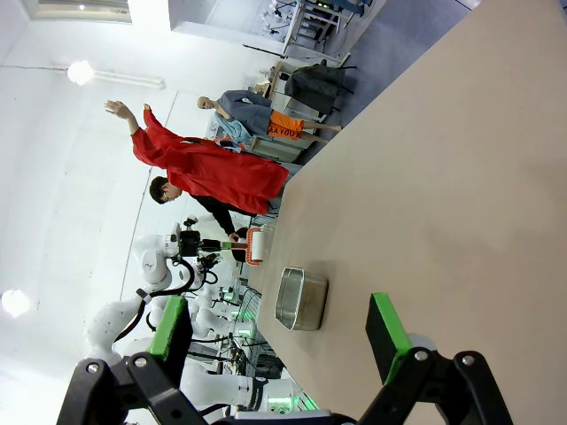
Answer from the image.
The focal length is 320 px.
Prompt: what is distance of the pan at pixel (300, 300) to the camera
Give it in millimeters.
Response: 578 millimeters

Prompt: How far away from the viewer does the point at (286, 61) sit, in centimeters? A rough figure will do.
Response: 363 centimeters

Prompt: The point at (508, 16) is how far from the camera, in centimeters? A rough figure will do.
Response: 24 centimeters

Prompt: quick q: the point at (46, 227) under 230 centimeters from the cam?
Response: No

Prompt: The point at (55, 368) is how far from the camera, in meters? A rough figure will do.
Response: 3.64 meters

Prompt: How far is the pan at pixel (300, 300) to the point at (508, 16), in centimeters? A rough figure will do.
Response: 55 centimeters

